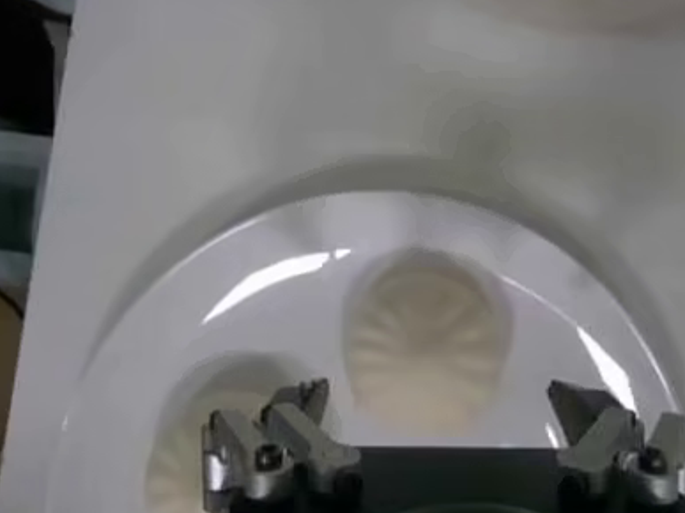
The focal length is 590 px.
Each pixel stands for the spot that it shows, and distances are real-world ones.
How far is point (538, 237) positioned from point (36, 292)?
26.1 cm

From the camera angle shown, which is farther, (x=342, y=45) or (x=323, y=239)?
(x=342, y=45)

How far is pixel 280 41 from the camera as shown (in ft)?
1.073

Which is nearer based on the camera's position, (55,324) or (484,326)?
(484,326)

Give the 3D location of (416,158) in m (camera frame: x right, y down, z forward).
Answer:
(0.041, -0.053, 0.316)

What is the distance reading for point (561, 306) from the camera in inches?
11.32

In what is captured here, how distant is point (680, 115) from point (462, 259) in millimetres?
150

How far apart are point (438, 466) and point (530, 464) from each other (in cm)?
2.4

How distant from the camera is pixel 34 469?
31.7 cm

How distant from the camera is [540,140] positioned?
0.311 metres

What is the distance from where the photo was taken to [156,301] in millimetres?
292

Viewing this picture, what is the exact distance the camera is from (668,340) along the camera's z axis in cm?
29.6

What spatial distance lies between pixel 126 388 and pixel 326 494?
0.601 feet

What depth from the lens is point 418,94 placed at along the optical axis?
1.046ft

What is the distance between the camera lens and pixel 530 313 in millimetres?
292

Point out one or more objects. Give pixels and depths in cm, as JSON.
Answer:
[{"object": "bun", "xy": [429, 342], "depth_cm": 29.7}]

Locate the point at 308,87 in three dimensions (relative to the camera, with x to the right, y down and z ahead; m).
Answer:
(-0.017, -0.092, 0.324)
